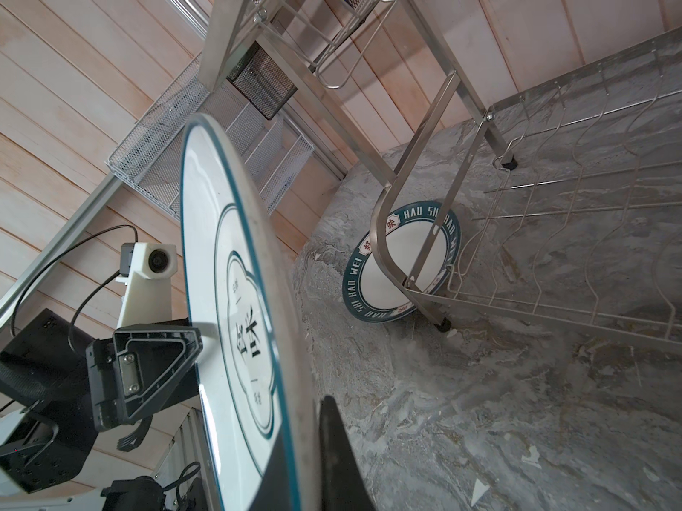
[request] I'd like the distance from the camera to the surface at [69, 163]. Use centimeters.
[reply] 53.9 cm
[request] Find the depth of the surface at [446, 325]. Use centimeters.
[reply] 34.3 cm
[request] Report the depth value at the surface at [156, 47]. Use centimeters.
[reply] 61.0 cm
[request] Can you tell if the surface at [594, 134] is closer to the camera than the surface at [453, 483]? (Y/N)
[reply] N
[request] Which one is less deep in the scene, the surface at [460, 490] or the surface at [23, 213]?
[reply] The surface at [460, 490]
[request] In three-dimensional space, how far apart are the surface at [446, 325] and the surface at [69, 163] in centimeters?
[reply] 76.0 cm
